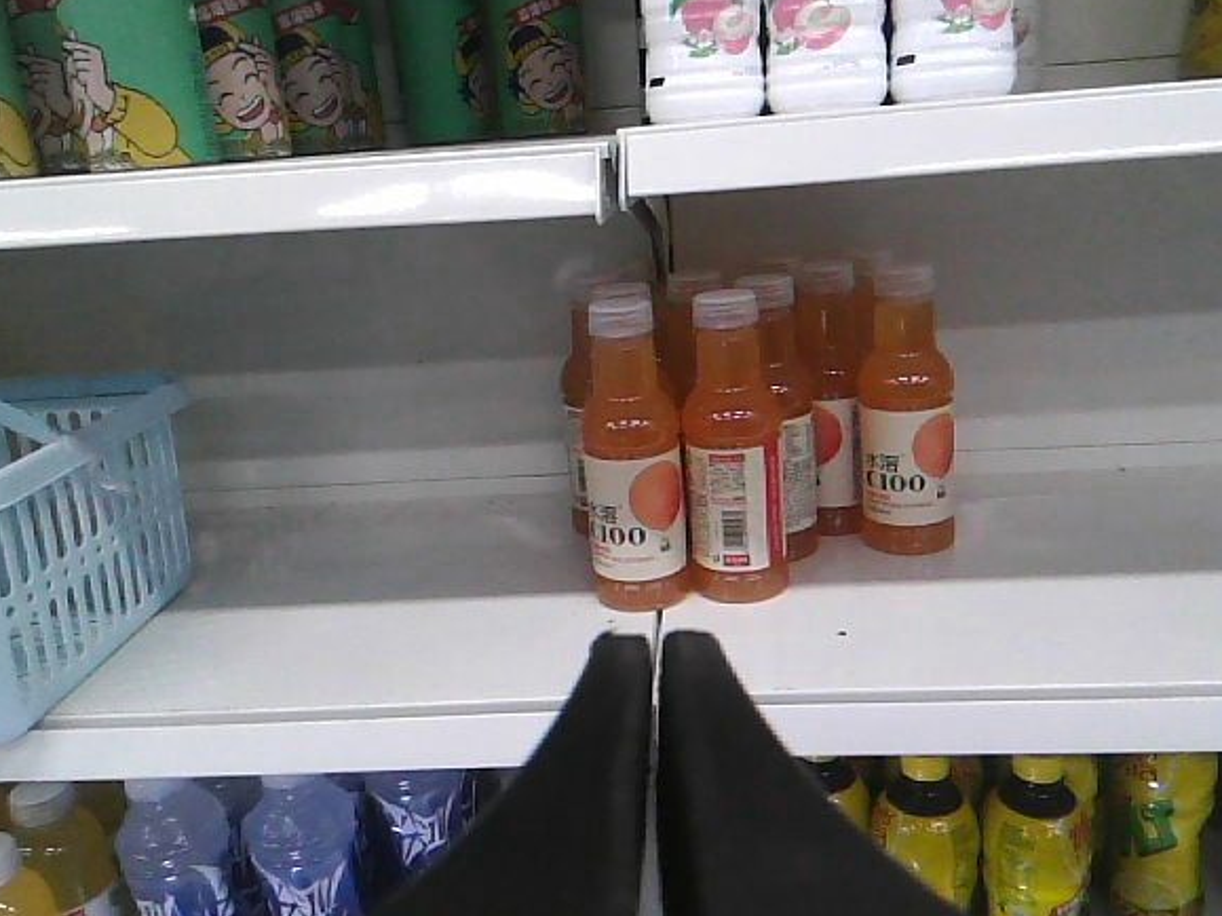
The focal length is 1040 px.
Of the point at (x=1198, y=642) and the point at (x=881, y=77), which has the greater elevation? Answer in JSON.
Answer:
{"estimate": "point at (x=881, y=77)"}
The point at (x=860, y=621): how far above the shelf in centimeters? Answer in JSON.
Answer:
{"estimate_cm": 0.0}
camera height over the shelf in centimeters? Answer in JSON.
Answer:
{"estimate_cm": 31.4}
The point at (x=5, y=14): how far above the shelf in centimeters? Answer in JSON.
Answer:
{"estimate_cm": 38.0}
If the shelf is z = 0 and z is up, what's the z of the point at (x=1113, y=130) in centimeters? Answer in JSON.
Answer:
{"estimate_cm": 28.4}
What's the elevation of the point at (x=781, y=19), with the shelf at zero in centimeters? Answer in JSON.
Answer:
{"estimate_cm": 34.5}
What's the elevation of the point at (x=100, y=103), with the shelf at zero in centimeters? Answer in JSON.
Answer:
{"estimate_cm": 33.1}
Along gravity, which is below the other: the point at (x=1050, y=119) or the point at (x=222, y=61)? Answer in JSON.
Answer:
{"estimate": "point at (x=1050, y=119)"}
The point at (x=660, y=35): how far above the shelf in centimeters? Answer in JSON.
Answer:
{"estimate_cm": 34.3}
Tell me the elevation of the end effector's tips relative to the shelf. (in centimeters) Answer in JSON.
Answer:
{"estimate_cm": 24.7}
